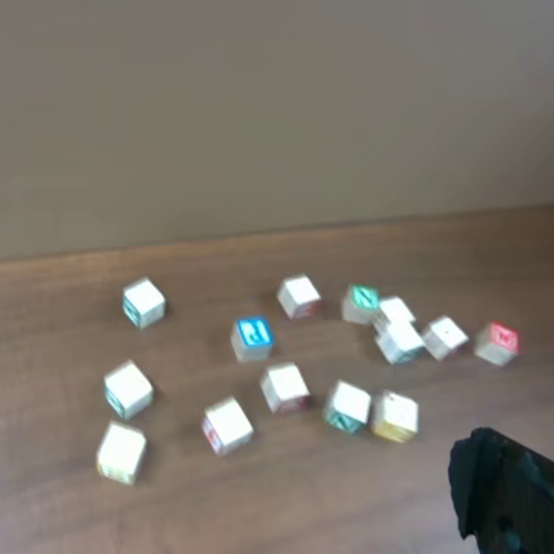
Operator: Reading the picture like a line of English text, which of the bee cube at (348, 402) or the pale wooden cube at (122, 447) would you reach first?
Robot: The pale wooden cube.
Operator: If the pale wooden cube at (122, 447) gets towed away from the middle of the image, which side goes first, left or right?
Robot: Left.
Operator: Should someone push the bee cube at (348, 402) rightward, as the camera sees it, to bring it within the gripper's reach?
Robot: No.
